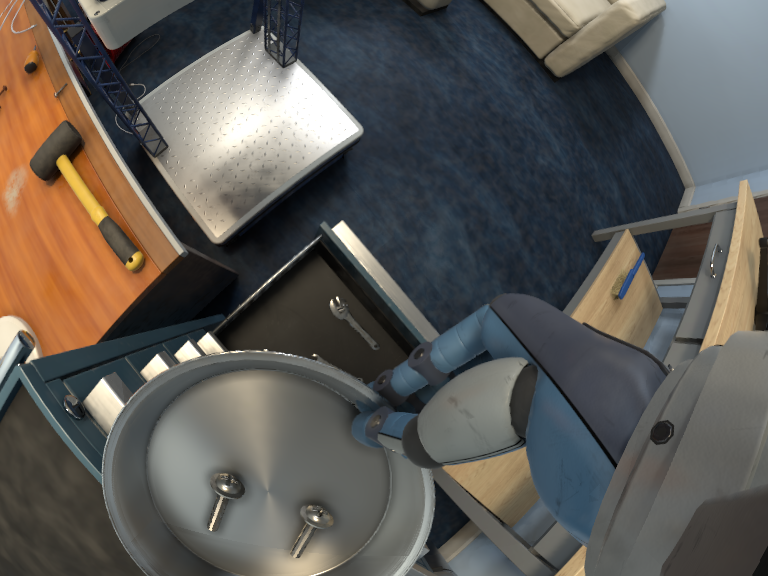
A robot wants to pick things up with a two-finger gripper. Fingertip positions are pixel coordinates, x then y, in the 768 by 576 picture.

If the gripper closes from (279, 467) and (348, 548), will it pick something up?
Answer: No

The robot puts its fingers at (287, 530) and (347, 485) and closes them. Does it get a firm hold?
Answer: No

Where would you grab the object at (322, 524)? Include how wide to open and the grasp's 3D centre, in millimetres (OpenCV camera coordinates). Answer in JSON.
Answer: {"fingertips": [[276, 504], [355, 513]], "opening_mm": 40, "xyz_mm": [-33, 110, 142]}

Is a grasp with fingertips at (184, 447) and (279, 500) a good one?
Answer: Yes

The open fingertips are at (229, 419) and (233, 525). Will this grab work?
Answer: No

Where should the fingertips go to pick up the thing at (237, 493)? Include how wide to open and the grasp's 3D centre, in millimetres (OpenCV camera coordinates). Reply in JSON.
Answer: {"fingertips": [[177, 449], [281, 506]], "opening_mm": 57, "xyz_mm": [-73, 90, 132]}

